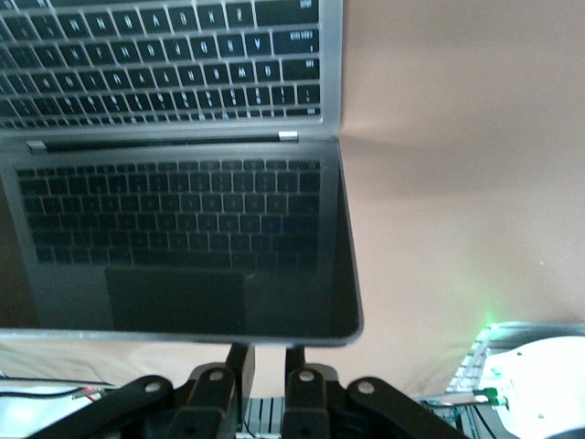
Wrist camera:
| black keys (x, y) | (184, 76) |
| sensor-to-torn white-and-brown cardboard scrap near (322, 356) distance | not found |
